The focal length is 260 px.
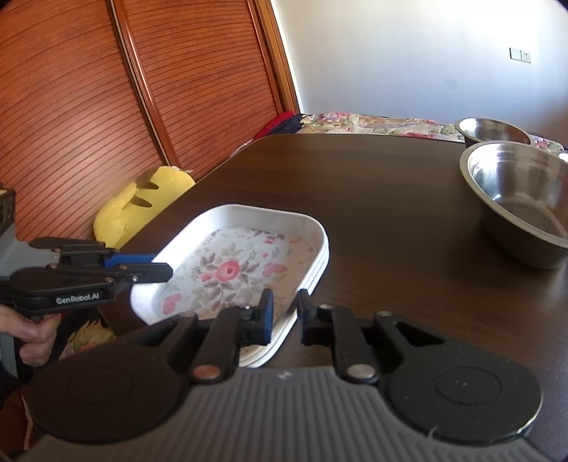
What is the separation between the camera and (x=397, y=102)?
5.773 feet

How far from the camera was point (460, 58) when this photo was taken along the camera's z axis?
122.5 centimetres

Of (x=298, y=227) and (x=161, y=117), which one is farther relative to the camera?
(x=161, y=117)

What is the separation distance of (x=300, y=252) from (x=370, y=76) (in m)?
2.10

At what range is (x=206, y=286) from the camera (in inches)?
7.00

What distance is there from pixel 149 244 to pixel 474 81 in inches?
83.39

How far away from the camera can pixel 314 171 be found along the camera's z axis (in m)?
0.37

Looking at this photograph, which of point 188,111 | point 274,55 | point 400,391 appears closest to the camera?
point 400,391

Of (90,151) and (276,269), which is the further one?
(90,151)

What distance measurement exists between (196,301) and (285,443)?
0.487ft

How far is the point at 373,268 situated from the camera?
21.3 cm

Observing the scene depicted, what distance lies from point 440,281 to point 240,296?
155 mm

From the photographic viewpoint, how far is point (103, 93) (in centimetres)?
61.1

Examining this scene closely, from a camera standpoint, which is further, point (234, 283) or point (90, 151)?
point (90, 151)

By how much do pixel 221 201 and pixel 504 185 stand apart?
370mm

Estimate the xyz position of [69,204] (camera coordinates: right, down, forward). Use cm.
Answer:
(-68.3, -8.8, 60.9)

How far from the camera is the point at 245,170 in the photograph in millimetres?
437

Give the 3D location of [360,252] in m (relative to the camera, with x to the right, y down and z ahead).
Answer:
(0.067, 0.018, 0.231)

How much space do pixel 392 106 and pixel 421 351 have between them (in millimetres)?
2192

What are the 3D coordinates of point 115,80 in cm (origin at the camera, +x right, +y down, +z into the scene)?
(-57.6, -51.3, 63.0)

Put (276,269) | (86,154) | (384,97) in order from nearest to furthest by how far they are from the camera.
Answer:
(276,269)
(86,154)
(384,97)

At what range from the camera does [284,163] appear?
1.376 ft

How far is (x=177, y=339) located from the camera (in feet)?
0.22
